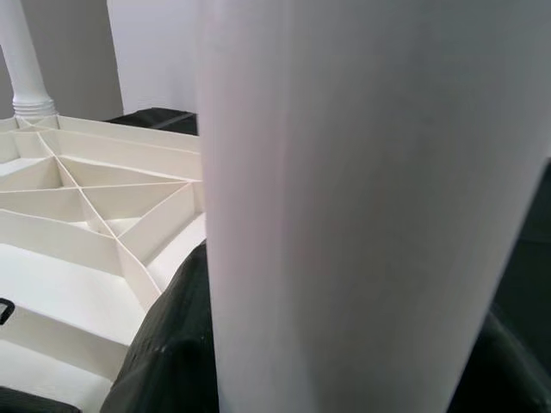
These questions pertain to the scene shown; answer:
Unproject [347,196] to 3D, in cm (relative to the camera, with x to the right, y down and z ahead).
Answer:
(1.0, -0.1, 4.7)

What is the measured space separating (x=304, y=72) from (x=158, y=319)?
47 millimetres

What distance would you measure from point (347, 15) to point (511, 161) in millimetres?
30

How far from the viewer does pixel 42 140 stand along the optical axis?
419mm

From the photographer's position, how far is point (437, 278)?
52mm

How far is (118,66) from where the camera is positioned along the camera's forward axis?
2.450 feet

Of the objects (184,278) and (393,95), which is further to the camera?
(184,278)

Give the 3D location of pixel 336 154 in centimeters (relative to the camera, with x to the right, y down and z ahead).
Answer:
(0.8, -0.6, 4.6)

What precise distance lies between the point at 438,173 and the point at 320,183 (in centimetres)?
1.6

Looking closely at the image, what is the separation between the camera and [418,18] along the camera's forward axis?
39 millimetres

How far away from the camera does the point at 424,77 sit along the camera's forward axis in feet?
0.14

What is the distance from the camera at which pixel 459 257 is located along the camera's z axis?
0.05 metres

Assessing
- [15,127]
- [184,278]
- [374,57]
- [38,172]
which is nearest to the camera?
[374,57]

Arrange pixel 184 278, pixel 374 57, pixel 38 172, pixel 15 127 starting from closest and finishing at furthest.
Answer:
pixel 374 57 → pixel 184 278 → pixel 38 172 → pixel 15 127

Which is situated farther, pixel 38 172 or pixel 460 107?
pixel 38 172

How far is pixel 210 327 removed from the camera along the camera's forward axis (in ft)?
0.20

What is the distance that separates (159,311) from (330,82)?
48 mm

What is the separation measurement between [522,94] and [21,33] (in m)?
0.52

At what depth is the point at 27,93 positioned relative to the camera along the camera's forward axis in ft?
1.38

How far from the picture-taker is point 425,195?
0.154 ft

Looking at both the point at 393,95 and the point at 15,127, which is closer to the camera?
the point at 393,95

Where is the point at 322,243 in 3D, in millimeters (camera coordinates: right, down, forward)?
(7, 6, 50)
